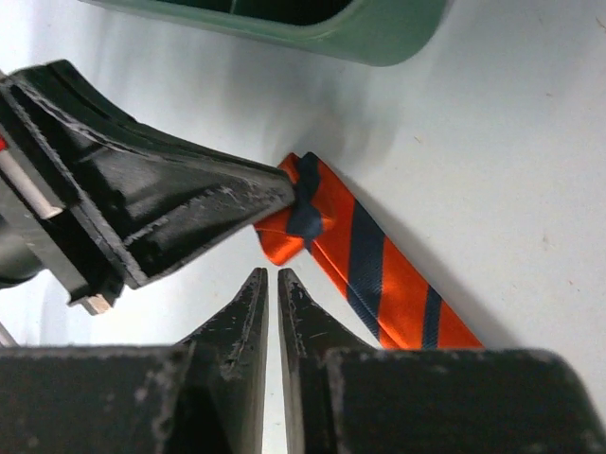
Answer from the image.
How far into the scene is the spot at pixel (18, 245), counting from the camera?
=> It's 163 mm away.
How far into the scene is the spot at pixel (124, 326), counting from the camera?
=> It's 345 mm away.
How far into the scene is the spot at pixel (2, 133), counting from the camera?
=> It's 136 mm away.
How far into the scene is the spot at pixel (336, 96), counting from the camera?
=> It's 224 mm away.
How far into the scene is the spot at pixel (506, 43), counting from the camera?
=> It's 181 mm away.
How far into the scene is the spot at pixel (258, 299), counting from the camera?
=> It's 114 mm away.
